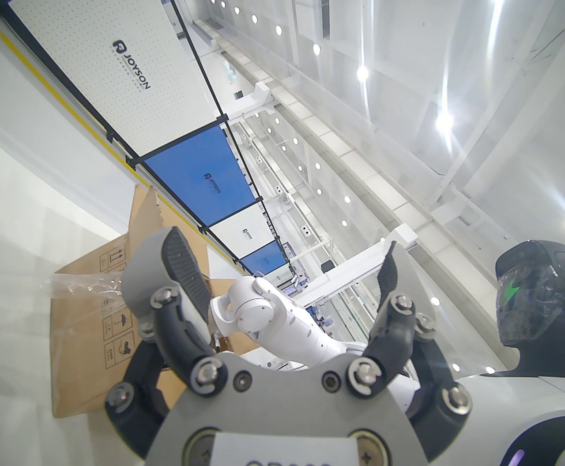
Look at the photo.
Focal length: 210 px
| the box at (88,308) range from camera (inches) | 11.6 |
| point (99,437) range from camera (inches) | 11.1 |
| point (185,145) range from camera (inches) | 95.2 |
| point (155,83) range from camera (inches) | 72.9 |
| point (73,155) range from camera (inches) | 56.5 |
